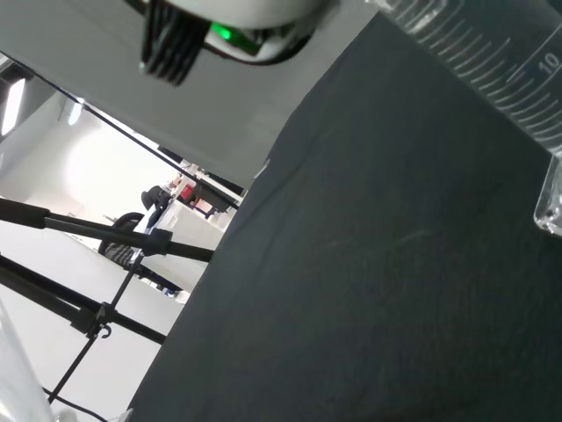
What's the distance between the surface at (x=352, y=280) and the surface at (x=356, y=335)?
Answer: roughly 1.7 inches
Camera-wise, the surface at (x=232, y=139) or the surface at (x=268, y=374), which is closer?
Answer: the surface at (x=268, y=374)
distance camera the surface at (x=352, y=280)
Answer: roughly 11.0 inches
How much distance separates the camera from the surface at (x=219, y=301)?
Answer: roughly 20.8 inches
quick q: the surface at (x=118, y=141) under 300 inches from the cam? (Y/N)
Answer: Y
